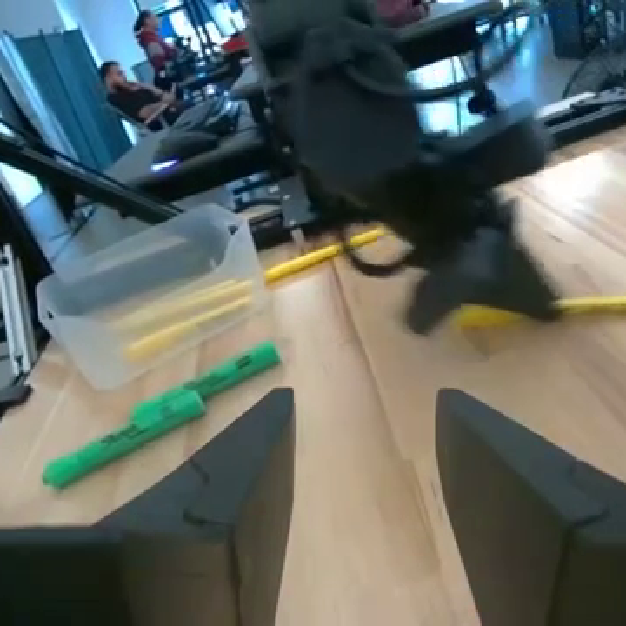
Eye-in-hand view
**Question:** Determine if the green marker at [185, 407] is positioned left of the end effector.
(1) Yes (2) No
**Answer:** 1

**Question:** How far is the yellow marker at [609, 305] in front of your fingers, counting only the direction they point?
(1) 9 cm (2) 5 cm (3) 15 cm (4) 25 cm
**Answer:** 4

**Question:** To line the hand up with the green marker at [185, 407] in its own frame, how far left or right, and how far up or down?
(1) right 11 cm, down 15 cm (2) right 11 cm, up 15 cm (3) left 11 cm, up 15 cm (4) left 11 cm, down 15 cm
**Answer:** 4

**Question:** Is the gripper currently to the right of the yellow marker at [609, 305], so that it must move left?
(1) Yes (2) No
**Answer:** 2

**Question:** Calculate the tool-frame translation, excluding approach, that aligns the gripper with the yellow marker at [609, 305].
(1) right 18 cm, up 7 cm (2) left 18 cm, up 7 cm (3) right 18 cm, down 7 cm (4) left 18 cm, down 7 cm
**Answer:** 3

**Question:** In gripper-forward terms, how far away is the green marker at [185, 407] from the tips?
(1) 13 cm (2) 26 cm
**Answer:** 2

